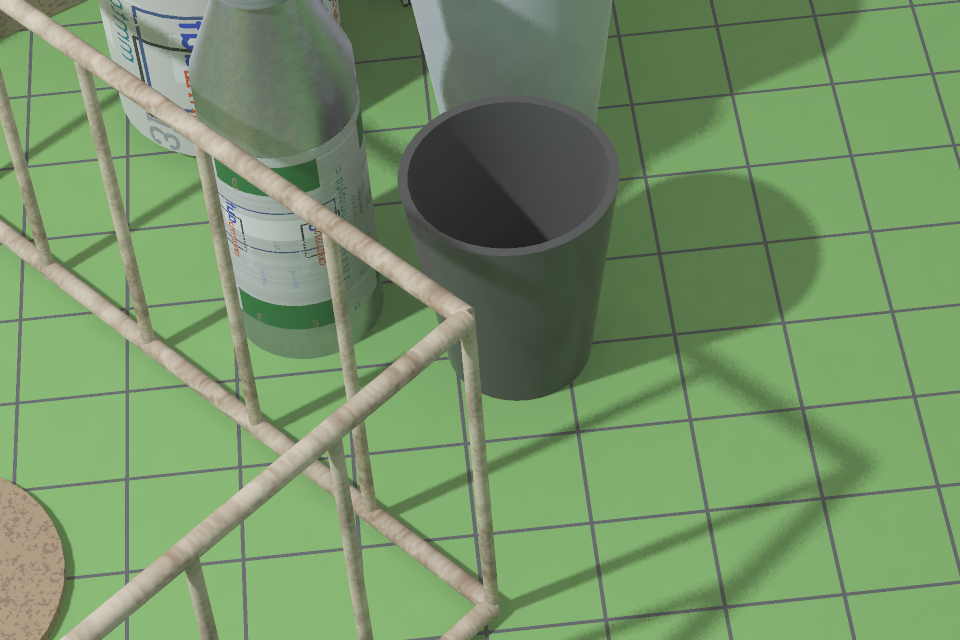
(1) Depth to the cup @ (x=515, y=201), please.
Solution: 31.6 inches
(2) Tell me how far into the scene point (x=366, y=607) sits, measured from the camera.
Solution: 26.9 inches
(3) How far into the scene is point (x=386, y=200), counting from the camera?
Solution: 34.0 inches
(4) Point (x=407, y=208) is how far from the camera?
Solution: 29.5 inches
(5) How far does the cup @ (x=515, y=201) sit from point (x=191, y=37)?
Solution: 4.8 inches
